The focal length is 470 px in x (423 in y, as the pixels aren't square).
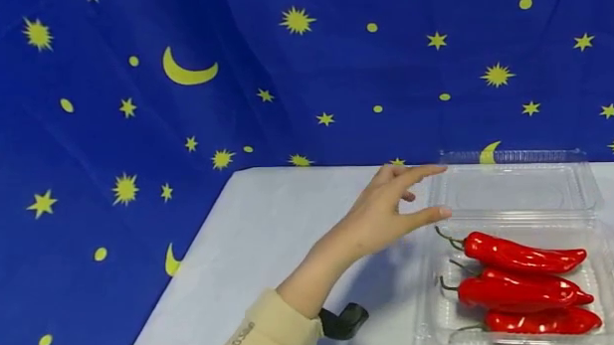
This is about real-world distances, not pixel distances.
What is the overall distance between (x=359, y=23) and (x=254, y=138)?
0.289 m

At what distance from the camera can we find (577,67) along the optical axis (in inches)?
22.00

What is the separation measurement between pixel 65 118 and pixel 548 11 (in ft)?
1.763

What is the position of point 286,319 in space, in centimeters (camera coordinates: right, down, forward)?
(-1.6, 14.1, 42.4)

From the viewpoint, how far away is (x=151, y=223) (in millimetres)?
642

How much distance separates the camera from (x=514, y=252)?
1.614ft

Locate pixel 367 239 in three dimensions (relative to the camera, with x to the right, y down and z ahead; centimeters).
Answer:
(5.6, 7.1, 44.7)

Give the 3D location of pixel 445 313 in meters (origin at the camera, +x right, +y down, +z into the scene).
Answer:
(0.158, 0.184, 0.530)

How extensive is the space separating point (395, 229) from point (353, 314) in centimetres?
10.1

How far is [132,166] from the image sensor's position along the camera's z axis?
1.973 feet

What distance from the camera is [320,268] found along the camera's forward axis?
1.440 feet

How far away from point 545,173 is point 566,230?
0.131 meters

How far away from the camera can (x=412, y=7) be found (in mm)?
548

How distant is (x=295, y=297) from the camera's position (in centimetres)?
43.0

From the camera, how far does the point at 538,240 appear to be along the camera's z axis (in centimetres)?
54.6

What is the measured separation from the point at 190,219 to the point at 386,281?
0.309m

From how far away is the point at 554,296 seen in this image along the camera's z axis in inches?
16.94

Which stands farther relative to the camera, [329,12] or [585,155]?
[585,155]

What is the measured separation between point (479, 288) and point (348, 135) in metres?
0.336
